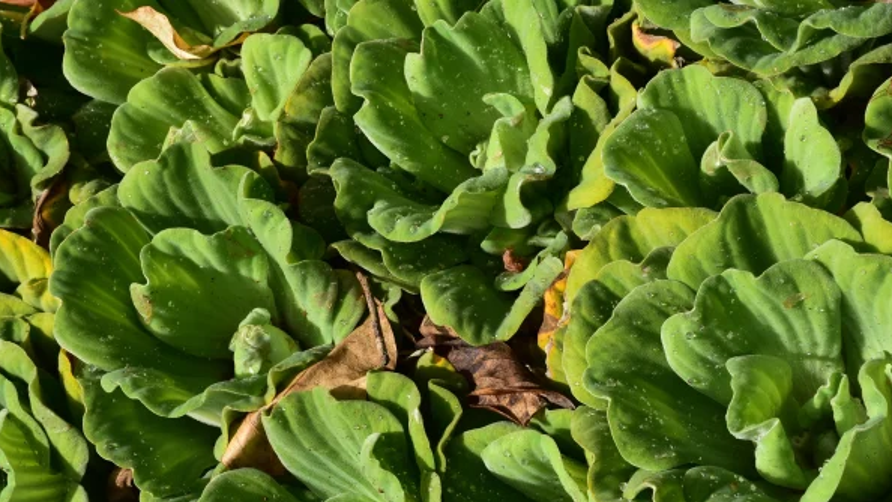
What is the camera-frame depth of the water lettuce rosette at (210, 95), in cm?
140.3
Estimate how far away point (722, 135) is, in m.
1.293
